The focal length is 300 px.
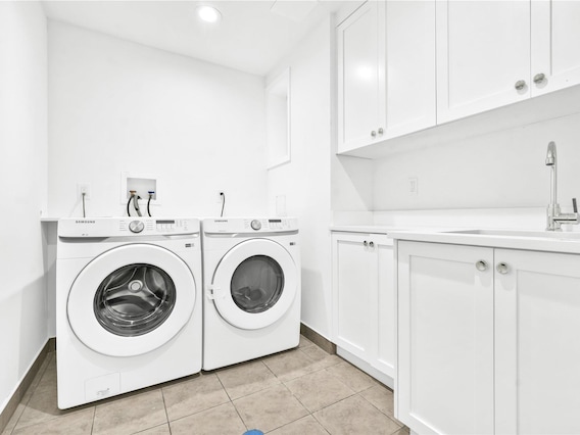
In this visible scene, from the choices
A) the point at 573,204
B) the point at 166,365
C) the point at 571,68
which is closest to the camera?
the point at 571,68

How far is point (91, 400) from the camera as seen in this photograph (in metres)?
1.50

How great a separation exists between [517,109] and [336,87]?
1163mm

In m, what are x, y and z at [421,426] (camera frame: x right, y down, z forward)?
(0.50, 0.79, 1.11)

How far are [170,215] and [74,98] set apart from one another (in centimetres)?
106

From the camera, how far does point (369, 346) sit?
1673 millimetres

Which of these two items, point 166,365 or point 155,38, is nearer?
point 166,365

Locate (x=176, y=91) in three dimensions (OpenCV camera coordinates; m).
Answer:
(-0.95, -1.06, 2.57)

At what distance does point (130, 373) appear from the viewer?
157 cm

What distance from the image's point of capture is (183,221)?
1.71 meters

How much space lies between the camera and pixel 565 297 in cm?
76

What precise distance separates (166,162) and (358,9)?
180 centimetres

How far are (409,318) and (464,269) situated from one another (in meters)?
0.30

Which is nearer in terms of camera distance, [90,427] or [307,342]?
[90,427]

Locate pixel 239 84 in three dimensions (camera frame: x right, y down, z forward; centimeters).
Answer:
(-47, -125, 284)

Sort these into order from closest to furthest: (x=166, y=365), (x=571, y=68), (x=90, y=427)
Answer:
(x=571, y=68)
(x=90, y=427)
(x=166, y=365)

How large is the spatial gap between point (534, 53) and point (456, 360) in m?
1.14

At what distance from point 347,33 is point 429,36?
2.24 feet

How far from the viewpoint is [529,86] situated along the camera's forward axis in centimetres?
108

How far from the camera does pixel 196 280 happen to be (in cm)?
174

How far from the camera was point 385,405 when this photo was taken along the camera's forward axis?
145 centimetres

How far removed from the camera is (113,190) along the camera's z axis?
2.34 meters

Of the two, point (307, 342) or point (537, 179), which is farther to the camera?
point (307, 342)
